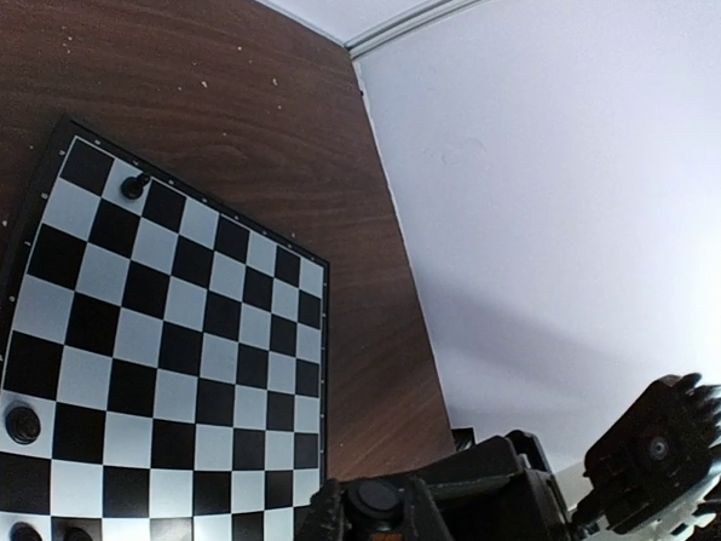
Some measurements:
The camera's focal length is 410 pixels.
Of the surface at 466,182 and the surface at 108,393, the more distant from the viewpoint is the surface at 466,182.
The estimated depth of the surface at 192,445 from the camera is 9.2 inches.
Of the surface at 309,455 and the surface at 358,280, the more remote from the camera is the surface at 358,280.
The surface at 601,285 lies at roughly 20.7 inches from the camera.
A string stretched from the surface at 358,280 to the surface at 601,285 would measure 14.1 inches.
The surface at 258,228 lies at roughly 13.3 inches from the camera.
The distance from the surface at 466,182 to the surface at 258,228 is 15.4 inches.
